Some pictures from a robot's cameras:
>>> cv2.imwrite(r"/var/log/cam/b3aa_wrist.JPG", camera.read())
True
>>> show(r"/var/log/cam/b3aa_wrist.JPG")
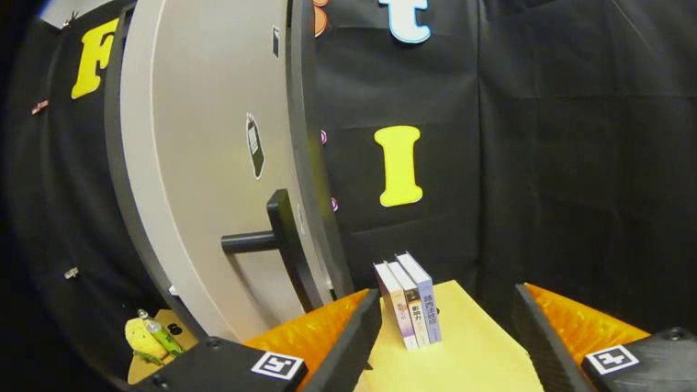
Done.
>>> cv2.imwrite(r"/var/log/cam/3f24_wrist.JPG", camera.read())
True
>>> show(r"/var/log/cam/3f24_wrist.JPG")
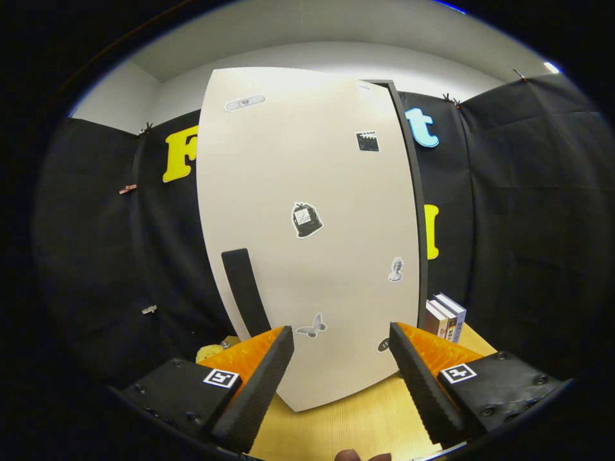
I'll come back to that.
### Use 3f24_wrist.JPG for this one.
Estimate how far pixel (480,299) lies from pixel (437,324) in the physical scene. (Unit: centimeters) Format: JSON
{"value_cm": 66.1}

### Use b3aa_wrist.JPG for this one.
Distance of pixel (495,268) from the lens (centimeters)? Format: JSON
{"value_cm": 103.4}

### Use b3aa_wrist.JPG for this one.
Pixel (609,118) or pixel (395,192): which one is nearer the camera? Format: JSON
{"value": "pixel (609,118)"}

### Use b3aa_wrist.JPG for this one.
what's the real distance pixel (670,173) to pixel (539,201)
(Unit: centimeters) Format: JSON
{"value_cm": 44.8}

